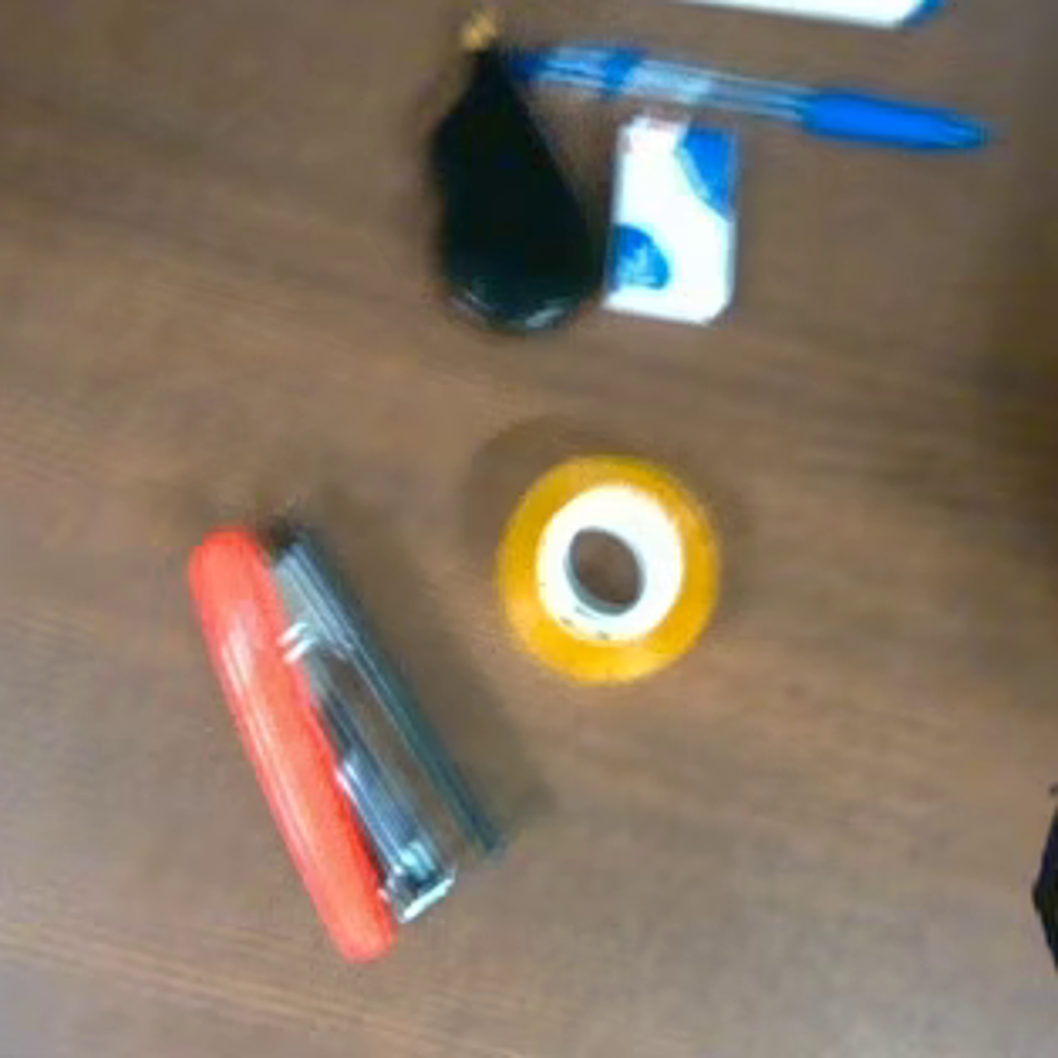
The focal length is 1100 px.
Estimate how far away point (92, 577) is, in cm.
28.0
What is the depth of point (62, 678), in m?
0.274
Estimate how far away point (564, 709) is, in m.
0.284
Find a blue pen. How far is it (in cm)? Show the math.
Position in the image: (850, 116)
Opposite edges: (513, 52), (983, 141)
Size in pixels = sqrt((983 - 513)^2 + (141 - 52)^2) = 478 px
True size ≈ 14.2 cm
Depth = focal length * true size / size in pixels = 1100 * 14.2 / 478 = 32.7 cm
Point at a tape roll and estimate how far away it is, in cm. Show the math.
Position in the image: (611, 496)
Opposite edges: (609, 456), (609, 678)
Size in pixels = 678 - 456 = 222 px
True size ≈ 5.6 cm
Depth = focal length * true size / size in pixels = 1100 * 5.6 / 222 = 27.7 cm
